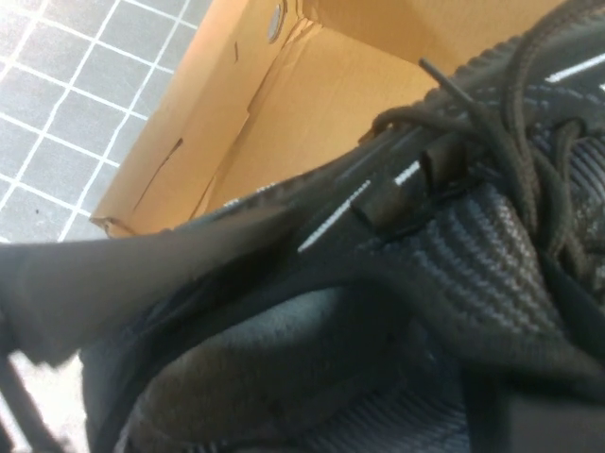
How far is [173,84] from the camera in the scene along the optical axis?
0.900 ft

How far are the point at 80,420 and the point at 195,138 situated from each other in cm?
19.6

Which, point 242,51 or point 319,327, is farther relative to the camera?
point 242,51

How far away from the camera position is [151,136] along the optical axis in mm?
270

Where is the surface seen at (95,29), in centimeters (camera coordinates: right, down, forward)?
(-14.6, -14.9, 42.0)

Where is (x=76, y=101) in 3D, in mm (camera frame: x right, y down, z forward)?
(-155, -94, 408)

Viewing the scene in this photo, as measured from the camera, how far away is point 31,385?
0.37 m

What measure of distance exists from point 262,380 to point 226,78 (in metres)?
0.23

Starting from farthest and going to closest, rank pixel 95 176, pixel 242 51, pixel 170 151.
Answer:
pixel 95 176 → pixel 242 51 → pixel 170 151

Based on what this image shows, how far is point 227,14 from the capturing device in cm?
28.4

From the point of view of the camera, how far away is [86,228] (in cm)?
38.8

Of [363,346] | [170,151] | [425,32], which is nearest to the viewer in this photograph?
[363,346]

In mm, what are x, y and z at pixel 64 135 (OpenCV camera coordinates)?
(-161, -69, 403)

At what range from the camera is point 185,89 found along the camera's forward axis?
278mm

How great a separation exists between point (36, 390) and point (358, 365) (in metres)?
0.32

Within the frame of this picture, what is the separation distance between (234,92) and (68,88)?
14.6 cm

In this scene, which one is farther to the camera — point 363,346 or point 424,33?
point 424,33

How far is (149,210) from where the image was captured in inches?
11.45

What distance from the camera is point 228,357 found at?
0.11m

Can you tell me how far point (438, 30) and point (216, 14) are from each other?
14.1cm

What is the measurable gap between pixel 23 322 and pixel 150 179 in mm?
192

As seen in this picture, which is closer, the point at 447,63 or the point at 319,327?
the point at 319,327

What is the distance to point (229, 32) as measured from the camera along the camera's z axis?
287mm
